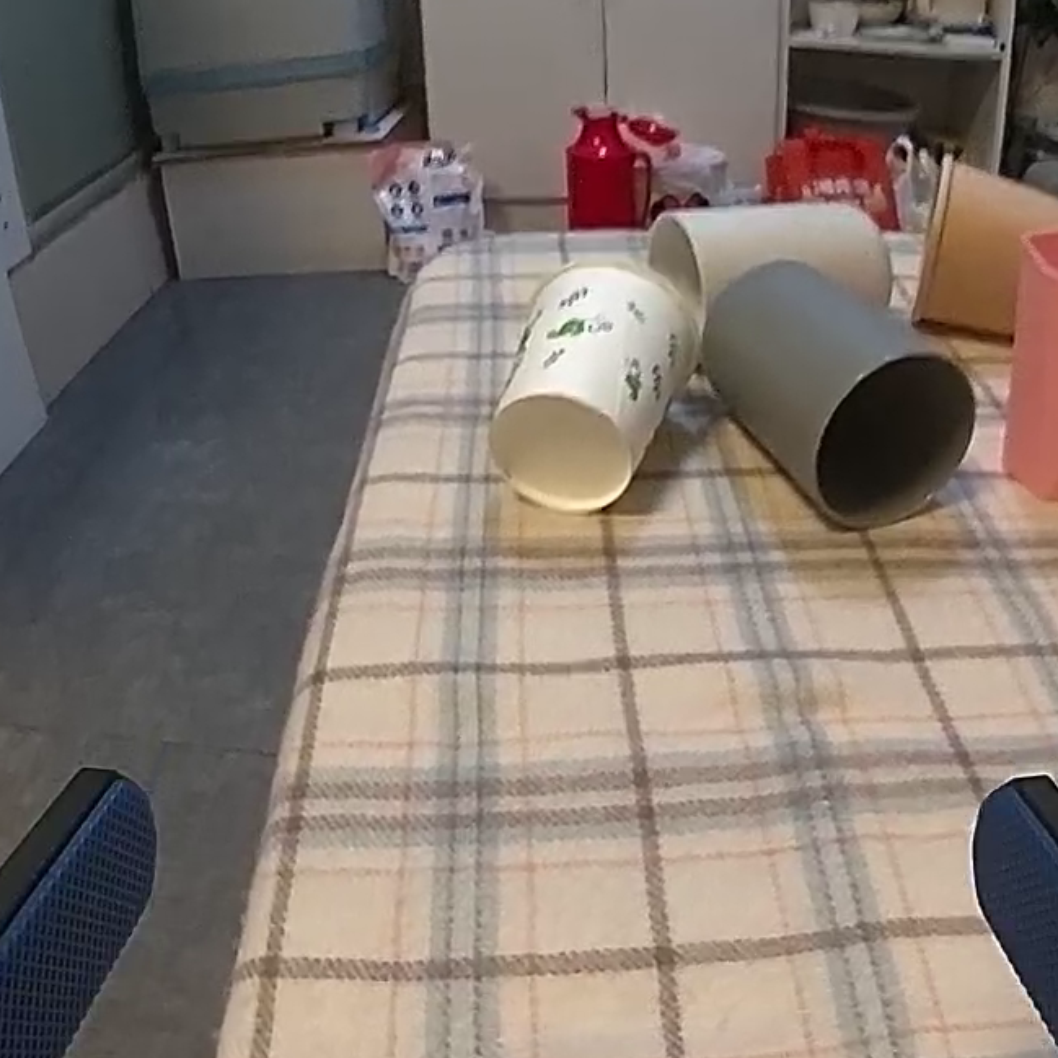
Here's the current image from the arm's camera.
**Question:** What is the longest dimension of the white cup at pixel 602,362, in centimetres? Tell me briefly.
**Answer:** Best guess, 9.9 cm.

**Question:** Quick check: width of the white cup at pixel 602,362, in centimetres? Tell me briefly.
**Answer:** About 5.7 cm, judging by the image.

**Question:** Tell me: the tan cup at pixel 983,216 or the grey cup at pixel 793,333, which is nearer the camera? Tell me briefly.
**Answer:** Going with the grey cup.

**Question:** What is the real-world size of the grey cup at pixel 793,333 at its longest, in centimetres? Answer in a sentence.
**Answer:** That's around 11.2 cm.

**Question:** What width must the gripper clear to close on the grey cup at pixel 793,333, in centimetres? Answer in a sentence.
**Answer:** It's about 6.8 cm across.

